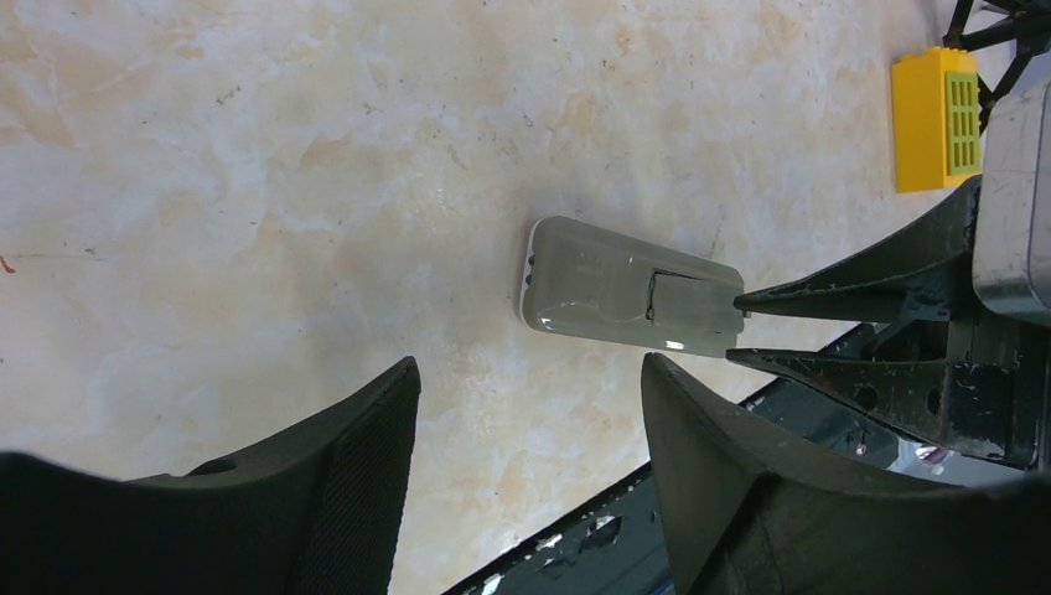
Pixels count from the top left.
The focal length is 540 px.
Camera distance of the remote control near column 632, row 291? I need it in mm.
That's 237 mm.
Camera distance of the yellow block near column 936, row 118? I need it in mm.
That's 382 mm.
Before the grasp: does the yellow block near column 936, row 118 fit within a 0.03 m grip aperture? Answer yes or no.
No.
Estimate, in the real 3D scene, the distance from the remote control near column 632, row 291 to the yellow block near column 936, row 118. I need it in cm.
They're about 31.3 cm apart.
